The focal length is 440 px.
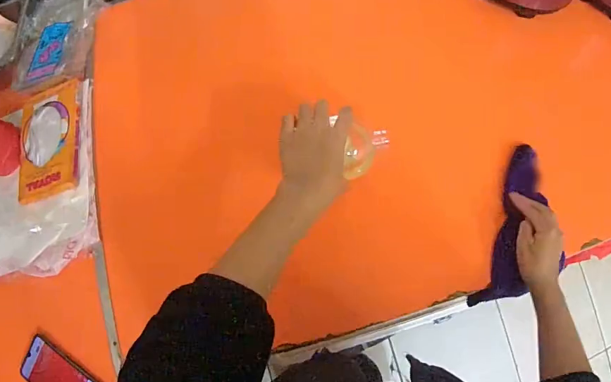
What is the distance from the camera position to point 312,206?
468 mm

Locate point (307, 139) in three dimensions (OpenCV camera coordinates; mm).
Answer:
(2, -58, 488)

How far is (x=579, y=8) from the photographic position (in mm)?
758

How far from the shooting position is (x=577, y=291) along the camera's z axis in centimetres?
140.9

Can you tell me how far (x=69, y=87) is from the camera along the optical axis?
24.98 inches

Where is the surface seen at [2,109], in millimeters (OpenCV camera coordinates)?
(-533, -148, 614)

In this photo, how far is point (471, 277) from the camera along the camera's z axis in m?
0.57

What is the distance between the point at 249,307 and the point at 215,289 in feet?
0.12

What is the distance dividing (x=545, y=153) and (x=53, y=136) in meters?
0.98

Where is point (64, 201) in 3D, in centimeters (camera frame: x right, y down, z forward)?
(-37.0, 1.3, 59.0)

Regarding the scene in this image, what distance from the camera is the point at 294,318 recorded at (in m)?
0.54

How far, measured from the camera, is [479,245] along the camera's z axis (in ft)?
1.92

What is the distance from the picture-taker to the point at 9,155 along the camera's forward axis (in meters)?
0.60

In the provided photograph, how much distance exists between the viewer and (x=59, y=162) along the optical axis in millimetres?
591
